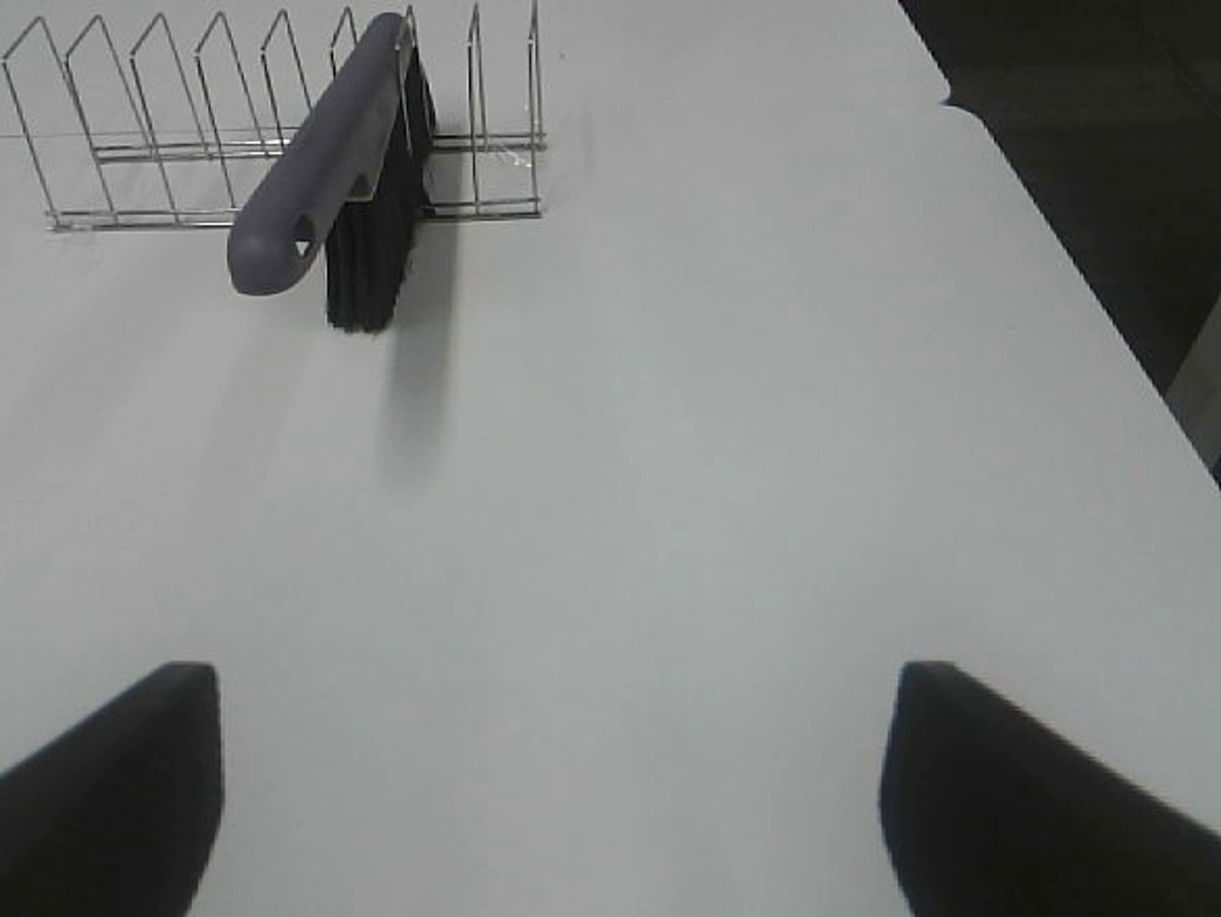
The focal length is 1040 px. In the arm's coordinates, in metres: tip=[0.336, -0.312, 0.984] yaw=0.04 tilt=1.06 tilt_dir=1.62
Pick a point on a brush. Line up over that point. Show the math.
Brush: at (336, 157)
Going straight down, the gripper lands: below the image
Offset right in the image ≈ -0.088 m
Offset up in the image ≈ 0.329 m
Image right, in the arm's axes = (cos(yaw), sin(yaw)) = (cos(0.04), sin(0.04)) = (0.999, 0.040)
Image up, in the arm's axes = (-sin(yaw), cos(yaw)) = (-0.040, 0.999)
Move = offset right * image right + offset up * image up = -0.088 * (0.999, 0.040) + 0.329 * (-0.040, 0.999) = (-0.101, 0.325) m
Goal = tip + move = (0.336, -0.312) + (-0.101, 0.325) = (0.235, 0.013) m
Length of the move = sqrt((-0.101)^2 + 0.325^2) = 0.340 m
Lined up to begin with (within 0.02 m)? 0.340 >= 0.02, so no
